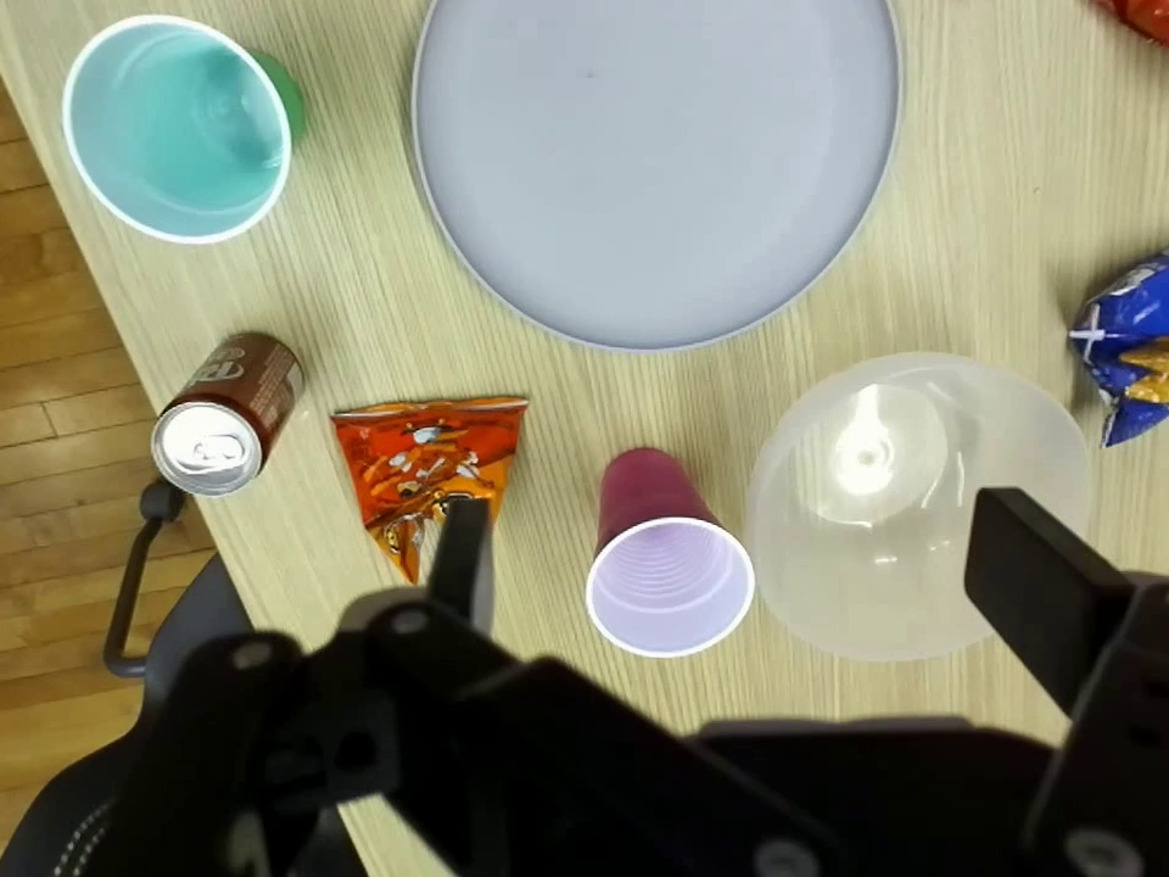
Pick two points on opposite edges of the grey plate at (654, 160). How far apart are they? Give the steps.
Physical span ≈ 26.0 cm
Edges: (421, 176), (882, 176)
Span in pixels = 882 - 421 = 461 px
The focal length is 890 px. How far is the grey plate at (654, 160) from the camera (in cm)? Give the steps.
Depth = focal length × physical span / span in pixels = 890 × 26.0 / 461 = 50.2 cm
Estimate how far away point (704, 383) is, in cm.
56.6
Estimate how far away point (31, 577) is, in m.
1.45
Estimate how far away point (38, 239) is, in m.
1.22
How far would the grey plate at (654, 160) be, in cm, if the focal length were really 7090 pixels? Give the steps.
Depth = focal length × physical span / span in pixels = 7090 × 26.0 / 461 = 399.9 cm
